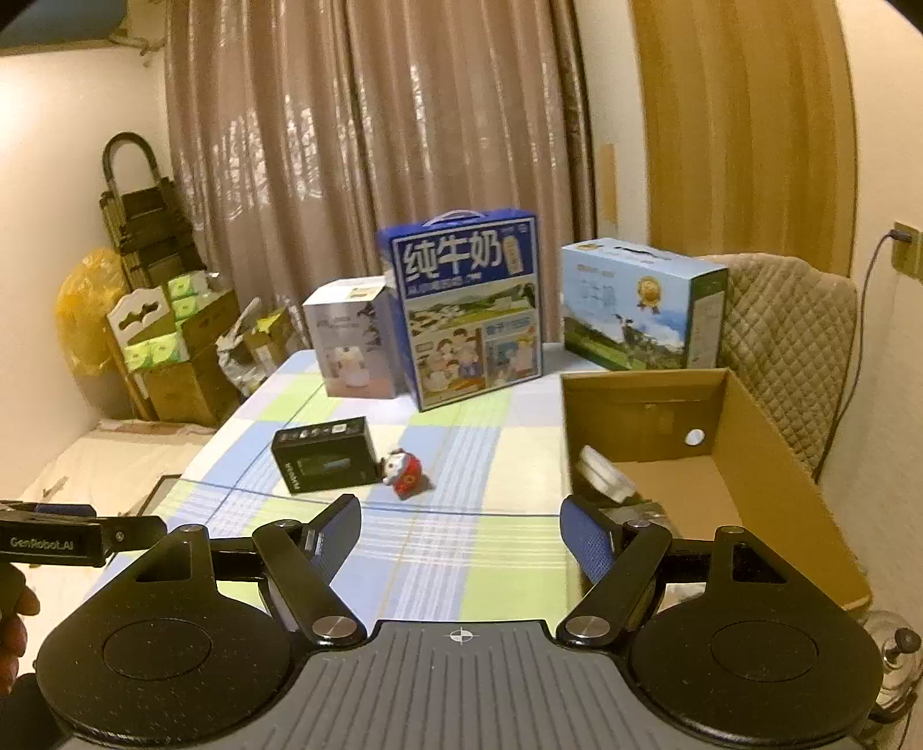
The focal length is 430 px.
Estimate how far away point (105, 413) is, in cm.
139.1
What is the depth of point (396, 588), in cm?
40.6
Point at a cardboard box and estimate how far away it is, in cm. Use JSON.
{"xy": [639, 306], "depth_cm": 61.5}
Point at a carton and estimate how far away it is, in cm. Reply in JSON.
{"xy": [462, 272], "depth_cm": 60.1}
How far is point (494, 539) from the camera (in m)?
0.452
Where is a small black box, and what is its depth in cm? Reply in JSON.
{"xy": [331, 454], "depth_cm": 51.9}
